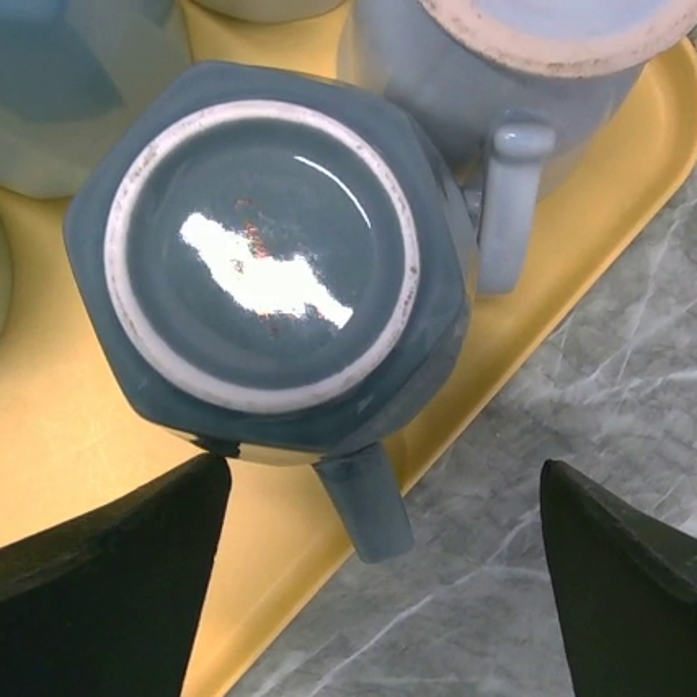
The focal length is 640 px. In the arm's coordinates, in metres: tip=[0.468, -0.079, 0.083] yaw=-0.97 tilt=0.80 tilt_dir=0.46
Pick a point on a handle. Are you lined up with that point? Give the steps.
Handle: at (361, 482)
Where the gripper would land if lowered vertically: (382, 471)
Offset right in the picture ≈ -0.005 m
Offset up in the picture ≈ 0.000 m
Picture right, in the arm's axes = (cos(yaw), sin(yaw)) = (cos(-0.97), sin(-0.97)) = (0.565, -0.825)
Picture up, in the arm's axes = (-sin(yaw), cos(yaw)) = (0.825, 0.565)
Move = offset right × picture right + offset up × picture up = -0.005 × (0.565, -0.825) + 0.000 × (0.825, 0.565) = (-0.003, 0.004) m
Goal = tip + move = (0.468, -0.079) + (-0.003, 0.004) = (0.465, -0.075) m
Length of the move = √((-0.003)² + 0.004²) = 0.005 m
Lined up (within 0.02 m)? 0.005 < 0.02, so yes
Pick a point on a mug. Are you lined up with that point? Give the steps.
Mug: at (273, 253)
Where the gripper would land if lowered vertically: (382, 471)
Offset right in the picture ≈ -0.021 m
Offset up in the picture ≈ 0.044 m
Picture right, in the arm's axes = (cos(yaw), sin(yaw)) = (cos(-0.97), sin(-0.97)) = (0.565, -0.825)
Picture up, in the arm's axes = (-sin(yaw), cos(yaw)) = (0.825, 0.565)
Move = offset right × picture right + offset up × picture up = -0.021 × (0.565, -0.825) + 0.044 × (0.825, 0.565) = (0.024, 0.042) m
Goal = tip + move = (0.468, -0.079) + (0.024, 0.042) = (0.492, -0.037) m
Length of the move = √(0.024² + 0.042²) = 0.048 m
Lined up (within 0.02 m)? 0.048 ≥ 0.02, so no
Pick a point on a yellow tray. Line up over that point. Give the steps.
Yellow tray: at (35, 441)
Where the gripper would land if lowered vertically: (382, 471)
Offset right in the picture ≈ -0.105 m
Offset up in the picture ≈ -0.003 m
Picture right, in the arm's axes = (cos(yaw), sin(yaw)) = (cos(-0.97), sin(-0.97)) = (0.565, -0.825)
Picture up, in the arm's axes = (-sin(yaw), cos(yaw)) = (0.825, 0.565)
Move = offset right × picture right + offset up × picture up = -0.105 × (0.565, -0.825) + (-0.003) × (0.825, 0.565) = (-0.062, 0.085) m
Goal = tip + move = (0.468, -0.079) + (-0.062, 0.085) = (0.406, 0.006) m
Length of the move = √((-0.062)² + 0.085²) = 0.105 m
Lined up already (within 0.02 m)? 0.105 ≥ 0.02, so no
